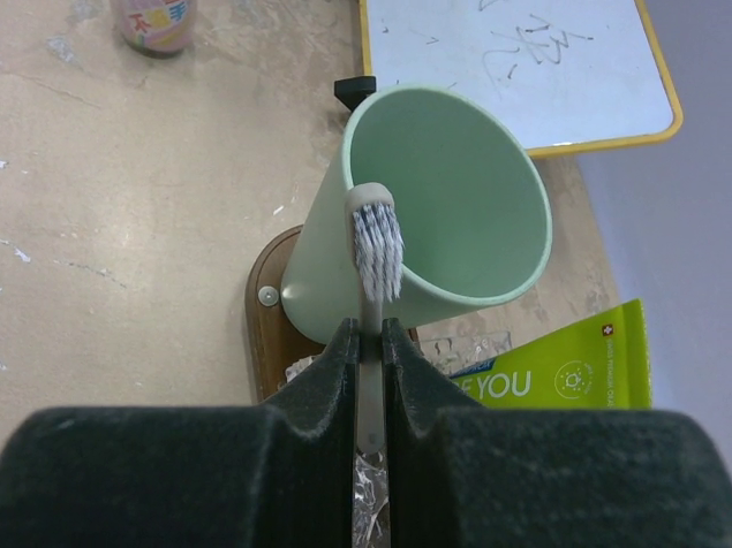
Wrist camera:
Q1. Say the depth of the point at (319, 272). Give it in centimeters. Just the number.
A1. 18.1

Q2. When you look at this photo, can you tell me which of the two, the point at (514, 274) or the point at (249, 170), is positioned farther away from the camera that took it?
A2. point at (249, 170)

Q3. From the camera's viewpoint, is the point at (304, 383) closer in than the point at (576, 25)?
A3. Yes

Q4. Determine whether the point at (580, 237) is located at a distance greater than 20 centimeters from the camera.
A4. Yes

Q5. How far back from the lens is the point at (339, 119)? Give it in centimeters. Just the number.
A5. 35.2

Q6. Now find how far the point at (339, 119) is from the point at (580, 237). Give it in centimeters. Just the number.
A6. 25.5

